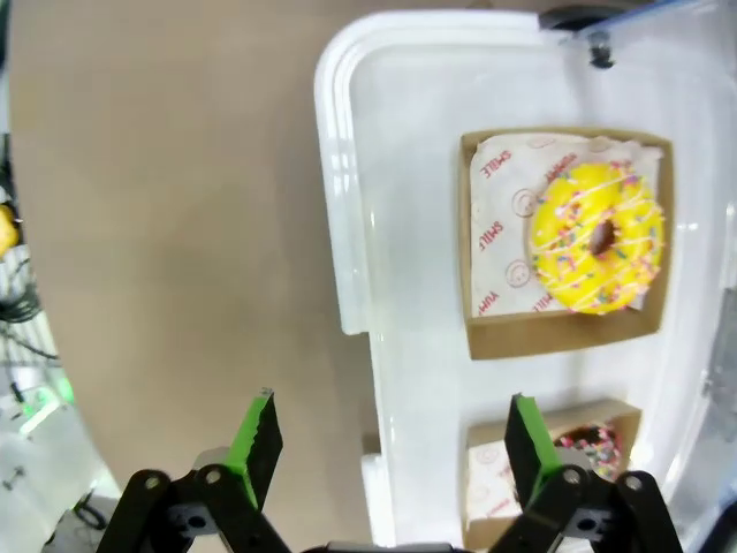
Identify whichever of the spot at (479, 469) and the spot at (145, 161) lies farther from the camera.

The spot at (479, 469) is farther.

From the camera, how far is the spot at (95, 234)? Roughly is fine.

0.25 m.

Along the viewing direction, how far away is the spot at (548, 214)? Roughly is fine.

Its depth is about 0.22 m.

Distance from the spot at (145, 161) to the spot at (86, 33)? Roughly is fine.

~0.12 m

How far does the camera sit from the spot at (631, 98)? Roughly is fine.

Close to 0.21 m.

